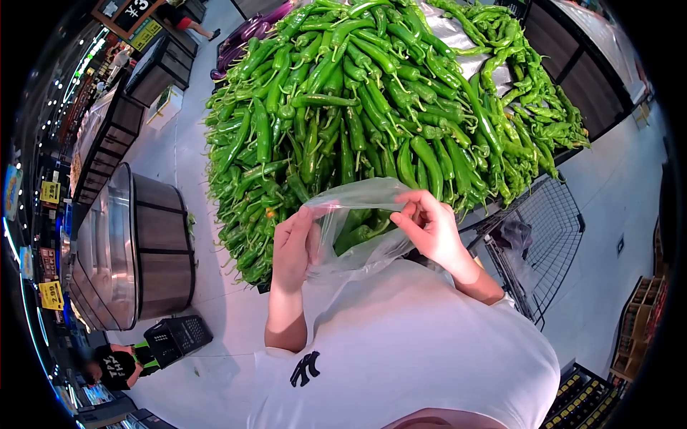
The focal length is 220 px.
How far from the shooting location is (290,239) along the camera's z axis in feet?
0.90

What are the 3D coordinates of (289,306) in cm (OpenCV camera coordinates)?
(-8.0, 14.5, 31.4)

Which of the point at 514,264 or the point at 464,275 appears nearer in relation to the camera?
the point at 464,275

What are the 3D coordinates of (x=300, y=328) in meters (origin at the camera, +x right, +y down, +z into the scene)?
(-0.078, 0.223, 0.375)

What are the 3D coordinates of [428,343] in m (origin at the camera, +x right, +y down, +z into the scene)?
(0.108, 0.163, 0.221)

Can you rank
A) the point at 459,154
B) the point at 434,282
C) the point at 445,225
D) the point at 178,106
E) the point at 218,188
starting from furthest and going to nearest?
the point at 178,106, the point at 218,188, the point at 459,154, the point at 434,282, the point at 445,225

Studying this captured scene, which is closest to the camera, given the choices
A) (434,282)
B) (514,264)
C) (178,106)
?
(434,282)

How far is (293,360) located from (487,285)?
376 millimetres

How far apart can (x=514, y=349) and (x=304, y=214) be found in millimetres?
322

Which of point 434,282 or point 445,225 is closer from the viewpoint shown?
point 445,225

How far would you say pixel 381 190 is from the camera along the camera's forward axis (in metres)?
0.35

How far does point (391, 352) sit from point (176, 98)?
3.76 m

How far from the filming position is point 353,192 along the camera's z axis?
0.32 m

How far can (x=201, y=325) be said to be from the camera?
1585mm

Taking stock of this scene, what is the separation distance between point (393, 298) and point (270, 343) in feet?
0.83

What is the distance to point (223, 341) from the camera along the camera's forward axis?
157.8cm

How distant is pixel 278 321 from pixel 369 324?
155 millimetres

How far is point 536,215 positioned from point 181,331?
2.79 m

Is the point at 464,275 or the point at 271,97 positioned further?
the point at 271,97

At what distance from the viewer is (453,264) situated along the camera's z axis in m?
0.29

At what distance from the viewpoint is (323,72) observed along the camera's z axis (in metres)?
0.43

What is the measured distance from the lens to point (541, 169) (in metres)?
0.52

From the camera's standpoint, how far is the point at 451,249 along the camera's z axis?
0.28 m
